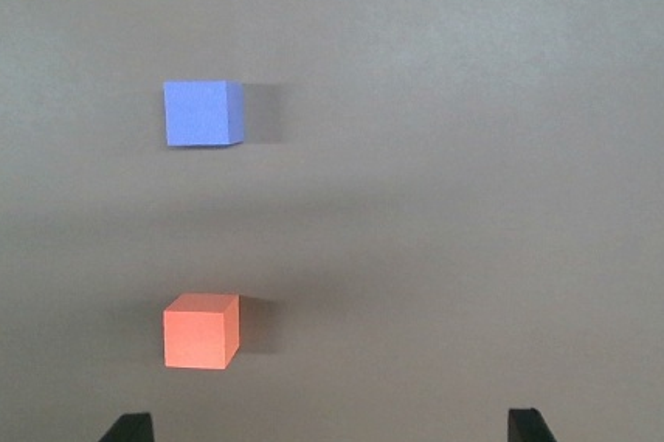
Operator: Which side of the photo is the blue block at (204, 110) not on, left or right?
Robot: Right.
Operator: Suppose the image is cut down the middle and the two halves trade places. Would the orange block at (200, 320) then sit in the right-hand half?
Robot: Yes.
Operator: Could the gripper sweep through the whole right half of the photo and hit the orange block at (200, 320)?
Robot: No.
